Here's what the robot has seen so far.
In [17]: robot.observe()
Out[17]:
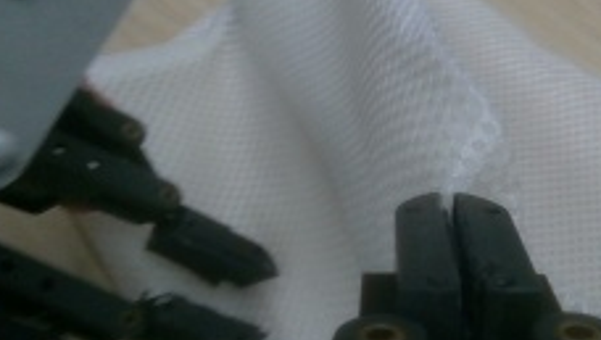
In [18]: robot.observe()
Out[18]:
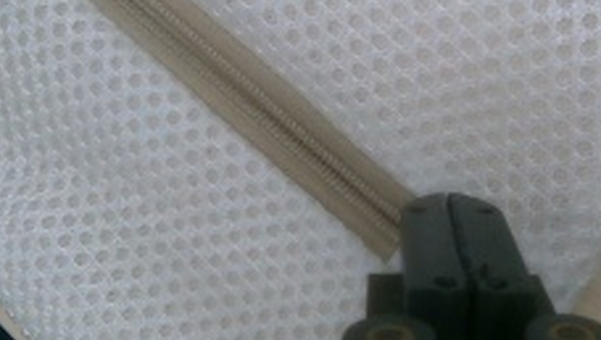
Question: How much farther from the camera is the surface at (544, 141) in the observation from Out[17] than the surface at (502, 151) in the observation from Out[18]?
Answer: 12.6 centimetres

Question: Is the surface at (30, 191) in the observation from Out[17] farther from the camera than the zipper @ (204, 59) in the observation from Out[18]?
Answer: Yep

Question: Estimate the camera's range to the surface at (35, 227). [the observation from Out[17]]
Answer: 24.5 centimetres

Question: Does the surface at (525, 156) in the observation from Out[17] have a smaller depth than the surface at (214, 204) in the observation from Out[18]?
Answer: Nope

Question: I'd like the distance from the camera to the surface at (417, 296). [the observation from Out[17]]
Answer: 7.5 centimetres

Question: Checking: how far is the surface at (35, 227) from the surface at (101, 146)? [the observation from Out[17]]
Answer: 7.5 centimetres

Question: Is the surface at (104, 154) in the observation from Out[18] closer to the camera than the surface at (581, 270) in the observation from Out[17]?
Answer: Yep

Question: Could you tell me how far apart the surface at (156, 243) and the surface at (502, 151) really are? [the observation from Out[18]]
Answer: 7.5 centimetres

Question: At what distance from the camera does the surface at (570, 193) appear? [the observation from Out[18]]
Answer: 10.0 centimetres

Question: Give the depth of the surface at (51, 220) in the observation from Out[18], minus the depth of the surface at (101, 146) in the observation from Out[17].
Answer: -5.5 centimetres

